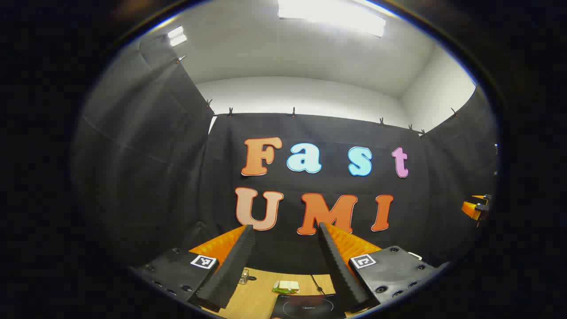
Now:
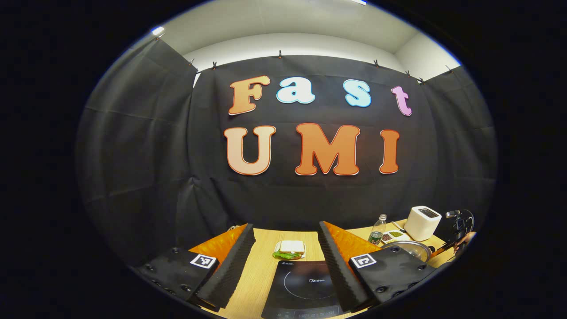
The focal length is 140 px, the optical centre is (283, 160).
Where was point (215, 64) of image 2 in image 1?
[231, 111]
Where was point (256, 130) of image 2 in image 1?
[265, 194]
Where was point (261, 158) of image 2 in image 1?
[267, 218]
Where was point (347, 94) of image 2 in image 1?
[350, 163]
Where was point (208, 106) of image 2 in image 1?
[222, 159]
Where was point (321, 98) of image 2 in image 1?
[326, 167]
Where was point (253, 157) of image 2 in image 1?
[260, 216]
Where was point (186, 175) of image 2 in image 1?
[195, 219]
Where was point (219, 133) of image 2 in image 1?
[231, 189]
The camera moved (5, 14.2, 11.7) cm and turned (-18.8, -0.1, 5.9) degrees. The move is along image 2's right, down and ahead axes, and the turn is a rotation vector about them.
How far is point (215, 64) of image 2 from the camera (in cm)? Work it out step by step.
Same point in image 1: (231, 111)
Lens distortion: too large to triangulate
Depth ≈ 84.5 cm
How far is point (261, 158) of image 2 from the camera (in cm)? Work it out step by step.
Same point in image 1: (267, 218)
Lens distortion: too large to triangulate
Depth ≈ 72.7 cm
